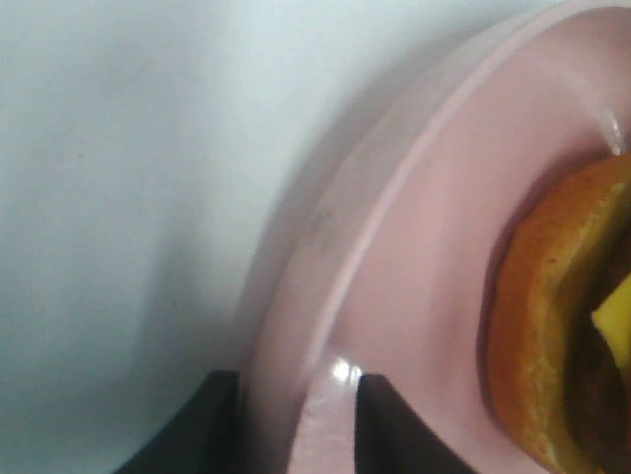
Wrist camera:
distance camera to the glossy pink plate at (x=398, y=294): 147 millimetres
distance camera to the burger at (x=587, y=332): 155 millimetres
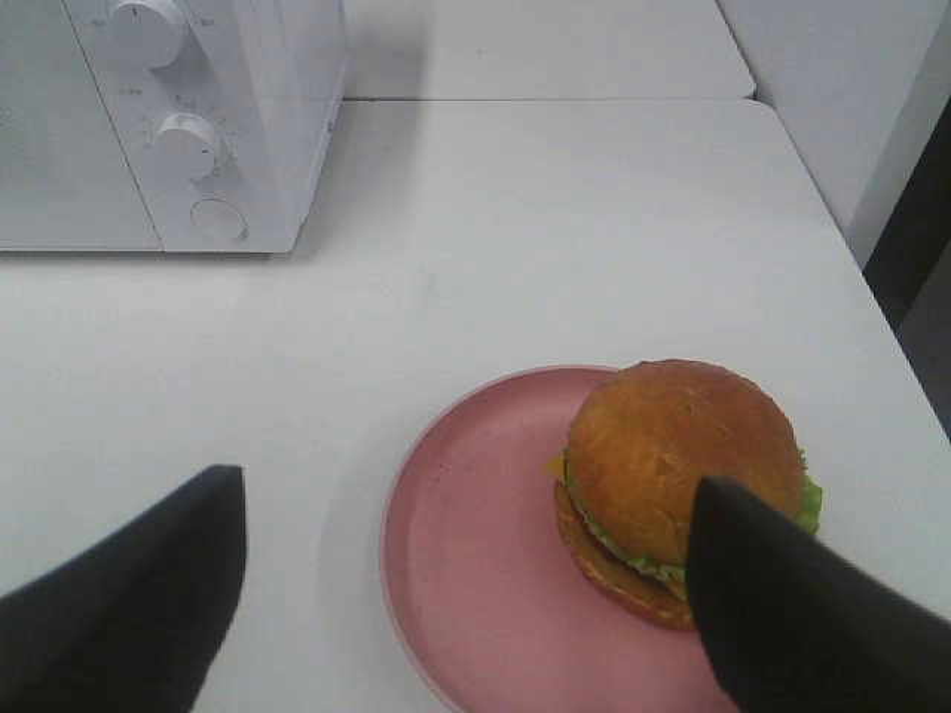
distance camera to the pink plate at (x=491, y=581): 362 millimetres
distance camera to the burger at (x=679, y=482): 294 millimetres
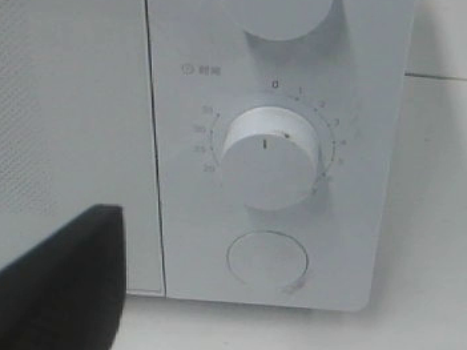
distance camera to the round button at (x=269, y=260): 291 millimetres
